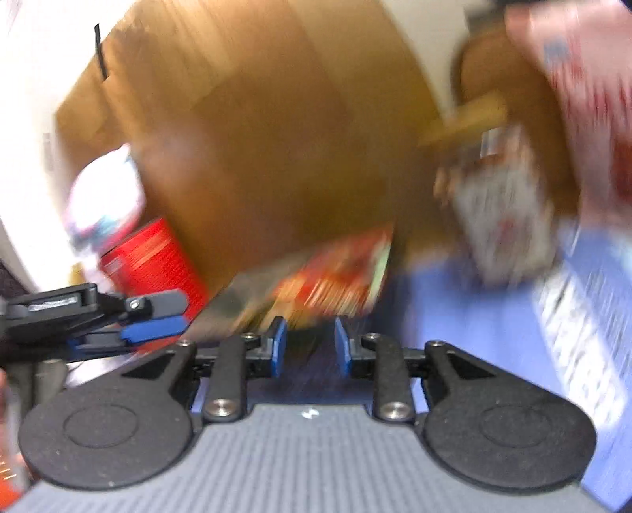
What's the as-the-crow-flies distance from the point at (453, 328) to the point at (385, 212)? Give it in mm. Answer in a sentence. -> Going straight from the point at (453, 328) to the point at (385, 212) covers 152 millimetres.
I wonder if the point at (422, 79) is further away from the camera than the point at (490, 136). (Y/N) -> Y.
From this vantage point, how far off is the point at (385, 212)? Give it in mm. Answer in a sentence. -> From the lens, the point at (385, 212) is about 308 millimetres away.
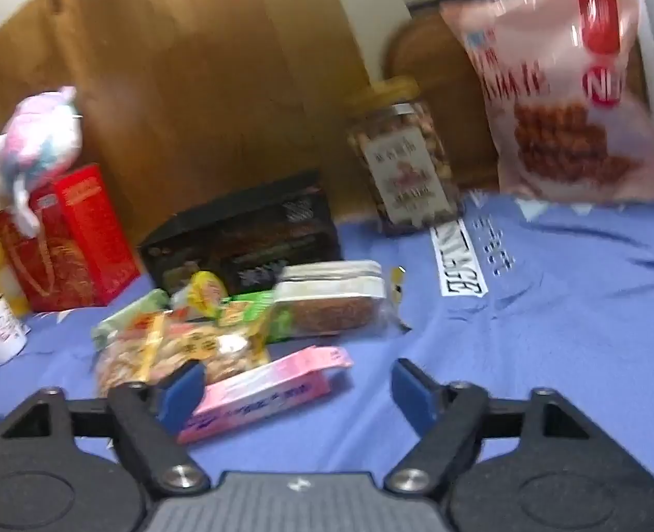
What's the as-the-crow-flies distance from the point at (369, 395) to the point at (24, 313)? Give it in mm. Answer in a sentence. -> Going straight from the point at (369, 395) to the point at (24, 313) covers 618 millimetres.
I wonder if the point at (265, 126) is further away from the camera than the point at (369, 395). (Y/N) -> Y.
From this vantage point, how far off is the point at (18, 258)? Give it in mm. Answer in a sentence. -> From the lens, the point at (18, 258) is about 451 millimetres away.
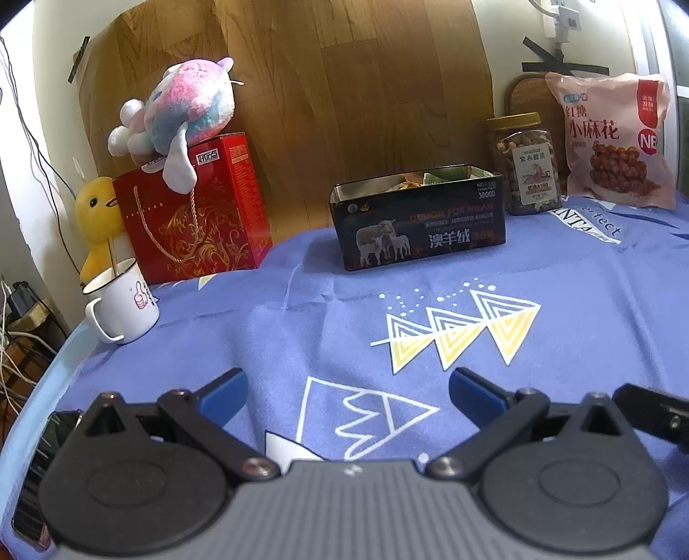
What's the as-the-crow-flies distance from the point at (563, 299) to the point at (182, 369)? Give it in mm. Answer in a sentence. -> Going straight from the point at (563, 299) to the point at (182, 369) covers 348 millimetres.
I wonder if the point at (121, 226) is further away from the camera than the point at (182, 369). (Y/N) -> Y.
From this vantage point, how far off is the point at (361, 452)? Give it in mm. Answer in a sentence. -> From the lens, the point at (361, 452) is about 171 millimetres away.
